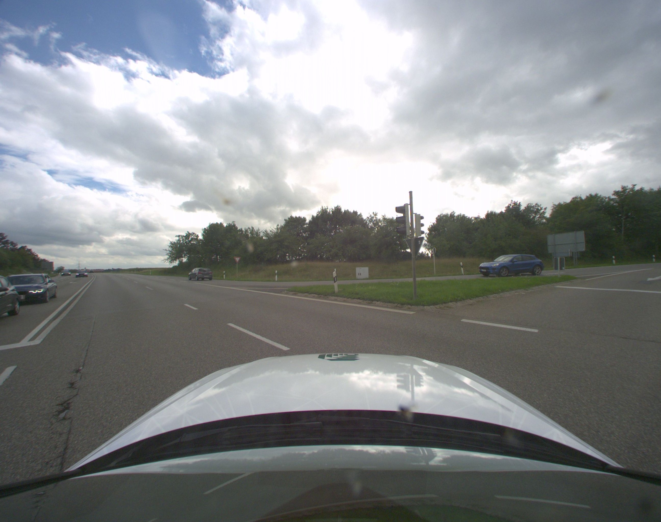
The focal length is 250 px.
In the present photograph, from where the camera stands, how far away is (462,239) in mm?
42405

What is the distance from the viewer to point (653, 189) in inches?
1615

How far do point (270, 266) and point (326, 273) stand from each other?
37.9 feet

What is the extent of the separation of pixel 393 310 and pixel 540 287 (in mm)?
8819

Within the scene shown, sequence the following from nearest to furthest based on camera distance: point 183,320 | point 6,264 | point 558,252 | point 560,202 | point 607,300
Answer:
point 183,320 → point 607,300 → point 558,252 → point 560,202 → point 6,264

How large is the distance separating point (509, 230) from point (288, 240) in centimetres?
3188

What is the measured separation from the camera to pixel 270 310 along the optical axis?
8224 mm

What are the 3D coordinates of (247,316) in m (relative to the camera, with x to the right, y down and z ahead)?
(-2.58, 1.67, 7.30)

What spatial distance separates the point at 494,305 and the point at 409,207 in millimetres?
4125

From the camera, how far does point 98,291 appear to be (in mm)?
17349

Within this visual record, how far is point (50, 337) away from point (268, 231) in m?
35.4

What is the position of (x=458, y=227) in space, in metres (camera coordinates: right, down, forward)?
(20.91, -5.38, 42.05)

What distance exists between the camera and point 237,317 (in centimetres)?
725

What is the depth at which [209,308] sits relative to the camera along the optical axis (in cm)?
893

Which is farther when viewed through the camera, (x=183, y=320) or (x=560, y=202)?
(x=560, y=202)

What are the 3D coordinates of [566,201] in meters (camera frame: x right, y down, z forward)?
(32.30, -7.97, 34.54)

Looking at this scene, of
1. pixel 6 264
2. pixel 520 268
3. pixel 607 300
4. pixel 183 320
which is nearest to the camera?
pixel 183 320

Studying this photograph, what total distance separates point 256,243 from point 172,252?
30.8 meters

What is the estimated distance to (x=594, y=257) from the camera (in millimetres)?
34918

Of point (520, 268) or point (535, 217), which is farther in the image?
point (535, 217)

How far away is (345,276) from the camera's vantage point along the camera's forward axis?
2710 cm

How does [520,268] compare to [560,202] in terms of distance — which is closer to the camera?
[520,268]

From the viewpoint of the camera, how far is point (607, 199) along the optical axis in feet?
142
